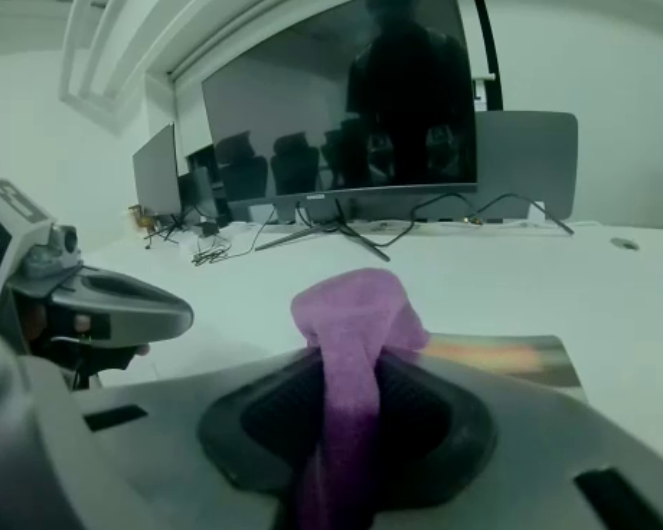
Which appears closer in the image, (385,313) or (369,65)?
(385,313)

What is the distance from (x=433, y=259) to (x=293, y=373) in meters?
0.316

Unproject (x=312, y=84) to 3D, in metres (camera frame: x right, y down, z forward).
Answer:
(-0.044, -0.325, 0.317)

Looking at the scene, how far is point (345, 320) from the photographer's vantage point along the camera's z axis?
10.1 centimetres

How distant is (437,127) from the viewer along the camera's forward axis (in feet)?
0.878

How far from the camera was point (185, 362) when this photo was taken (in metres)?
0.230

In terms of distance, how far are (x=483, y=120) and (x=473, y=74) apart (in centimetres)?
36.2

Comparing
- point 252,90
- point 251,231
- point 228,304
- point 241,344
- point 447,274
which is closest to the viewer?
point 241,344

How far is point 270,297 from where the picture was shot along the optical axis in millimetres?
331

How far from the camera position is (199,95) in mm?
946

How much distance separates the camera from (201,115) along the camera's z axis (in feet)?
3.297

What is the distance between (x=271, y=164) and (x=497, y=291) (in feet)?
1.589

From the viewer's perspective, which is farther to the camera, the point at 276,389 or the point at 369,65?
the point at 369,65

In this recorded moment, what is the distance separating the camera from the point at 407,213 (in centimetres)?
50.4

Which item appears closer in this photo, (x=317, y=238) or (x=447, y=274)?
(x=447, y=274)

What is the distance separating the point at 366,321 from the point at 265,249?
0.462 meters

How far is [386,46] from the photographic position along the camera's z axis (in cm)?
23.2

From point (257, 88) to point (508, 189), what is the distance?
0.585m

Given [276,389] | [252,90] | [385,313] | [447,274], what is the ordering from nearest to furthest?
[276,389] < [385,313] < [447,274] < [252,90]

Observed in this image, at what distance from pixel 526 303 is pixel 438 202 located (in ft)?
1.045

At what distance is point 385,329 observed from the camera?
0.099m

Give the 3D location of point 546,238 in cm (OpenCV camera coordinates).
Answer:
(41.9, -3.9, 30.7)

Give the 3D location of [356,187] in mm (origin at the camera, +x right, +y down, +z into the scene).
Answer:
(46, -143, 385)
